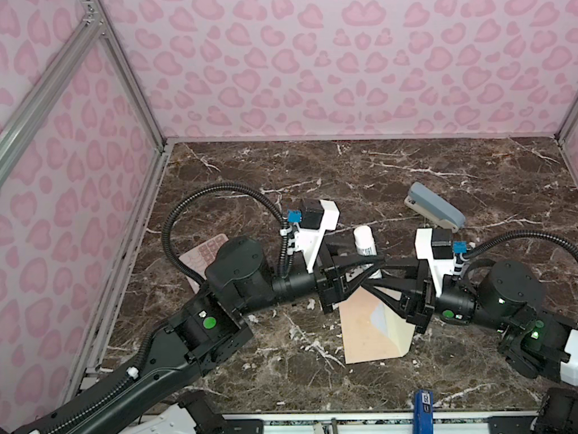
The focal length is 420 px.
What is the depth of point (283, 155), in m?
1.194
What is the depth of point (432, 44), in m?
1.046
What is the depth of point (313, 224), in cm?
53.8
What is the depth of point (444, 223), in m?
1.017
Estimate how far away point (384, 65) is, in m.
1.091
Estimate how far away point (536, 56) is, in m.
1.070
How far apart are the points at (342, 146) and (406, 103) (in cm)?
21.8
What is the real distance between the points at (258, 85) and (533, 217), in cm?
78.5
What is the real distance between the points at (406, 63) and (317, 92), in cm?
24.9
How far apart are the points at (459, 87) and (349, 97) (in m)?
0.298
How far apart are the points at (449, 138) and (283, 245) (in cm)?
83.4
